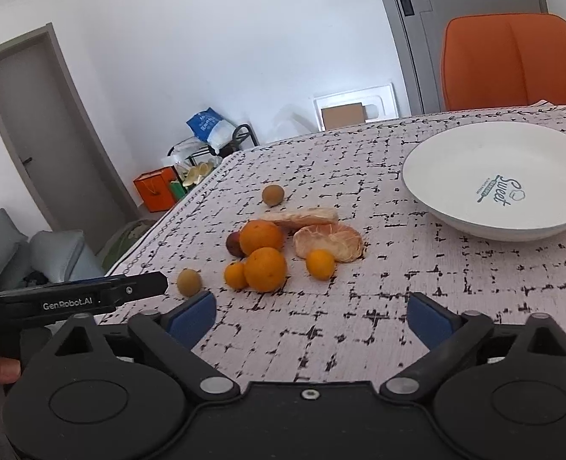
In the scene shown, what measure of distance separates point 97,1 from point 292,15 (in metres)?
1.683

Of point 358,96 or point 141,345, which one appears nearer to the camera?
point 141,345

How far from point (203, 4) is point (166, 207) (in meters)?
1.634

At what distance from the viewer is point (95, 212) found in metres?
2.457

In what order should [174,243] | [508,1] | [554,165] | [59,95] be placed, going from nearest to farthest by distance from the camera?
[554,165]
[174,243]
[508,1]
[59,95]

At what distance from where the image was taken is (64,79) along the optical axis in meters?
1.939

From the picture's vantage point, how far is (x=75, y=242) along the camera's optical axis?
54.40 inches

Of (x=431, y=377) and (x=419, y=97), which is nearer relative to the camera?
(x=431, y=377)

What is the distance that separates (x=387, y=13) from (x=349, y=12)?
20.0cm

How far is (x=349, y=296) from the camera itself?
23.7 centimetres

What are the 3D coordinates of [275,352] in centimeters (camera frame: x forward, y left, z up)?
(21.8, 0.6, -8.9)

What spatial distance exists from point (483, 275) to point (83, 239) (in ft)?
5.557

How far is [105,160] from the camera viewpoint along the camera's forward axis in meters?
2.390

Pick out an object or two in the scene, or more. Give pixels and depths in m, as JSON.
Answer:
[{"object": "orange chair", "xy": [522, 62], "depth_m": 0.523}, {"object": "white bowl", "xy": [505, 159], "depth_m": 0.278}]

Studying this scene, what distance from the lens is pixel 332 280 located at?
0.847 feet

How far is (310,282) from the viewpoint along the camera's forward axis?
0.267m

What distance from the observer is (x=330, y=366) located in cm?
19.3

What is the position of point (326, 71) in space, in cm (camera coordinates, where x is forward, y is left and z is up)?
(159.8, -23.1, 88.7)
